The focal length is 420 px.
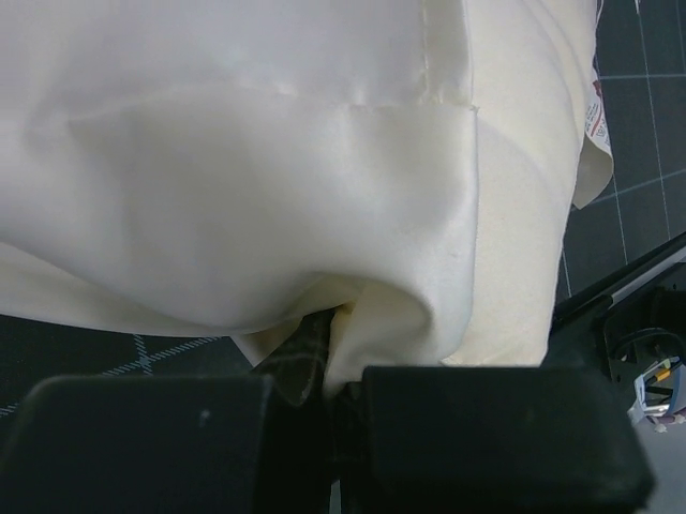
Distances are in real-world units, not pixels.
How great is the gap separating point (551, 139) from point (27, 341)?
8.14 inches

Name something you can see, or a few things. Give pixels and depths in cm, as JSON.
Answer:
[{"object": "pillow", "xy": [515, 237], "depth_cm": 14.3}, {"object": "pillowcase", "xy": [269, 205], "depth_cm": 8.8}]

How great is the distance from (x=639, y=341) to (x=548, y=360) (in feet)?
0.362

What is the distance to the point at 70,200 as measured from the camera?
0.097m

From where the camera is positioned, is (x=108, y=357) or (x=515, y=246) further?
(x=108, y=357)

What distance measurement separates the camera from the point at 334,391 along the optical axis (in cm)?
8.0

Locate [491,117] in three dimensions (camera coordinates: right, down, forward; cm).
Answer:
(4.9, -4.7, 13.9)

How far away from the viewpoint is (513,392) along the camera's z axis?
0.034 meters

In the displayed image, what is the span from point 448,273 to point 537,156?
9.4 centimetres

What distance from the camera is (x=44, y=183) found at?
97 millimetres

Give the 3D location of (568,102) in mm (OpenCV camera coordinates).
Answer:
(88, -62, 164)

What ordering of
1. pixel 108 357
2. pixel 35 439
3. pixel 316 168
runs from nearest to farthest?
pixel 35 439 → pixel 316 168 → pixel 108 357

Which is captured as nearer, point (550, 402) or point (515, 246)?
point (550, 402)

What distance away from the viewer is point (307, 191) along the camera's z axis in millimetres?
85

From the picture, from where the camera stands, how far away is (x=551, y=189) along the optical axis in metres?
0.156

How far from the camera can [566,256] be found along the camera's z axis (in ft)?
1.139

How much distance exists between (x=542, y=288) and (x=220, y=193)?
118mm

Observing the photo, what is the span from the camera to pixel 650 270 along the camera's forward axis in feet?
1.361
